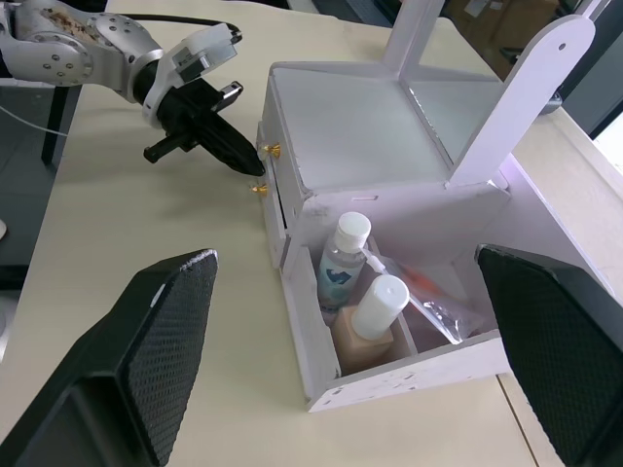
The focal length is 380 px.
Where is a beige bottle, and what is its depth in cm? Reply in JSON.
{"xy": [360, 331], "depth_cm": 25.0}
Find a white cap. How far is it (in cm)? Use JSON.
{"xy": [385, 297], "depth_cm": 22.7}
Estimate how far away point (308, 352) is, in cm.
28.9
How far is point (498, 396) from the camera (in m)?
0.331
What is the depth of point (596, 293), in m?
0.067
